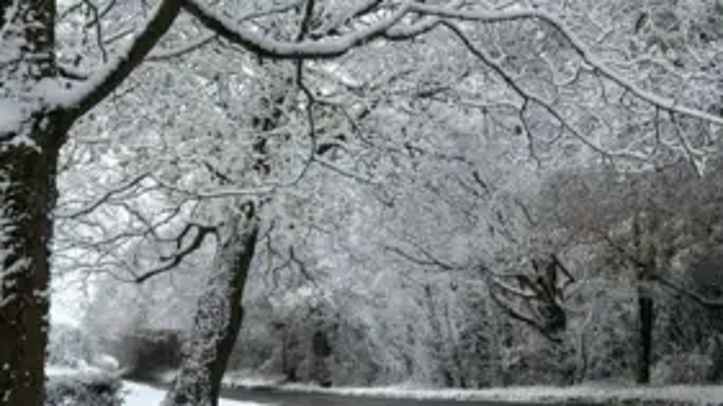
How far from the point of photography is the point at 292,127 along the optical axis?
1483cm

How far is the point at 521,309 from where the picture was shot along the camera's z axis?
120 feet

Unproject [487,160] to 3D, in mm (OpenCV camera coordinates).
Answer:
(2691, -903, 21813)

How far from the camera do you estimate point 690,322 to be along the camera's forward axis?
2832 centimetres

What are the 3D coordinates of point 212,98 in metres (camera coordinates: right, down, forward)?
(-2.09, -1.48, 15.39)

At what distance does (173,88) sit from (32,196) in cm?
819

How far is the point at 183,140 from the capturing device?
48.9 ft

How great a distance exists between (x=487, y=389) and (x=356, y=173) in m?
23.7

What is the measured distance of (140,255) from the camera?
22504 millimetres

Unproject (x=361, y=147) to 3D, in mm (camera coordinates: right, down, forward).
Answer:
(25, -703, 13416)

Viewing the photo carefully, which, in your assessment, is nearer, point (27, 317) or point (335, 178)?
point (27, 317)

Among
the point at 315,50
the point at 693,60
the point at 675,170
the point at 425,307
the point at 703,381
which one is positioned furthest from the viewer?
the point at 425,307

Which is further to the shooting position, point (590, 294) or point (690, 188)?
point (590, 294)

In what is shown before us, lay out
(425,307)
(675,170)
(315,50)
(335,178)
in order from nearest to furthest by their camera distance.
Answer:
(315,50), (335,178), (675,170), (425,307)

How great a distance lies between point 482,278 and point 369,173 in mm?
19330

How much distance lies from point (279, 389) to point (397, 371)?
7.36 meters

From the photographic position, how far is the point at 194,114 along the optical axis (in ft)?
49.0

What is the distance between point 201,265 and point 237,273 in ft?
59.3

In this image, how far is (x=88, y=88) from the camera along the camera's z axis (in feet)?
20.7

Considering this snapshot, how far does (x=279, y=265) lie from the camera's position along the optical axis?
871 inches

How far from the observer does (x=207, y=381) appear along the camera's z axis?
17917 mm

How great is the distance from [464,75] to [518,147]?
4.48 metres
